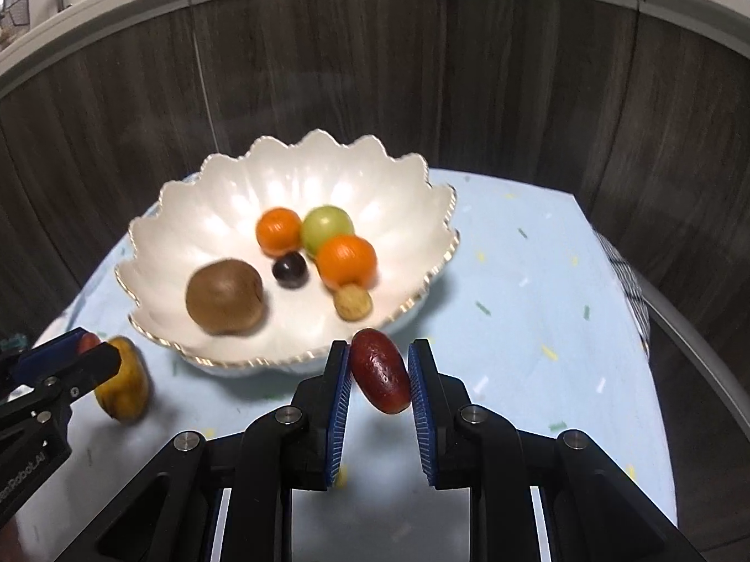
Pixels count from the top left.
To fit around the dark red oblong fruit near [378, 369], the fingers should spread 1.8 centimeters.
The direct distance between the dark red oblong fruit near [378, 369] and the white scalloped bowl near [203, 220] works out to 28.7 centimeters.
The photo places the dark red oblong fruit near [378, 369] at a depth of 11.1 centimeters.
